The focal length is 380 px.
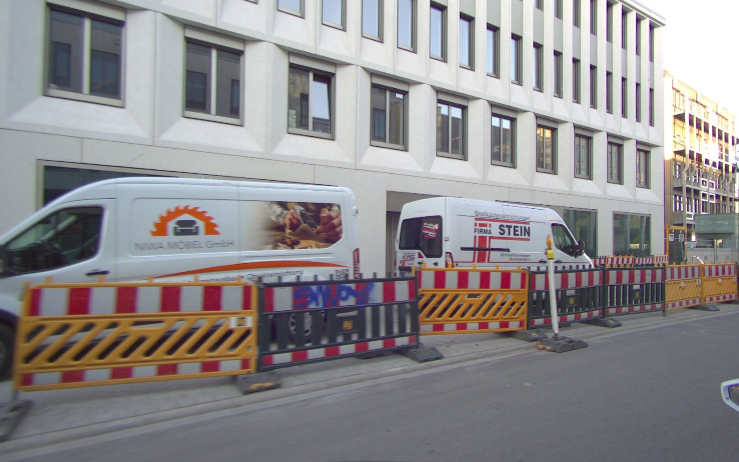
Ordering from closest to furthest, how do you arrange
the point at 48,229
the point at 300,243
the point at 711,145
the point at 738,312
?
the point at 48,229
the point at 300,243
the point at 738,312
the point at 711,145

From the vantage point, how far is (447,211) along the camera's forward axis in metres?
7.58

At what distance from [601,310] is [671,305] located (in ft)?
11.1

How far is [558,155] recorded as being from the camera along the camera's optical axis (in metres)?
16.2

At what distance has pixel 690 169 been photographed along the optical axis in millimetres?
47923

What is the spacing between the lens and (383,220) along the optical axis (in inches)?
462

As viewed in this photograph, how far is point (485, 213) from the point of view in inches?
318

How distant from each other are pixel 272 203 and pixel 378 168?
6245 mm

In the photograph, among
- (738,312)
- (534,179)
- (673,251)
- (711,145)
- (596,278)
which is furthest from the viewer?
(711,145)

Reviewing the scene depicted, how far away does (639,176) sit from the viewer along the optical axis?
794 inches

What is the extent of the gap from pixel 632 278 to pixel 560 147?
9944mm

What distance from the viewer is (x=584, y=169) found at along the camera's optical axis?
58.1 ft

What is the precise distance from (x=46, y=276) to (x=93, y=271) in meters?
0.45

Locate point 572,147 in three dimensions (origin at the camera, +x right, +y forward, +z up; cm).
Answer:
(905, 1712, 374)

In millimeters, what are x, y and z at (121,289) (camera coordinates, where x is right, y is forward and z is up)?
(-2495, 3775, -534)

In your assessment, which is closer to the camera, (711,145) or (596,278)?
(596,278)

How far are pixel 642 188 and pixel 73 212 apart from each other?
76.7 feet

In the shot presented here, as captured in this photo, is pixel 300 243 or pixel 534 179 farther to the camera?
pixel 534 179

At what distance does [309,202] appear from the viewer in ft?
20.0

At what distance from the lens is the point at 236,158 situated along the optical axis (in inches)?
376

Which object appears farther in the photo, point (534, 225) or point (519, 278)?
point (534, 225)

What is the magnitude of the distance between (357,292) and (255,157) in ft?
20.9

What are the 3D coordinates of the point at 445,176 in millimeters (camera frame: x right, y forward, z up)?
(2515, 12938, 1885)
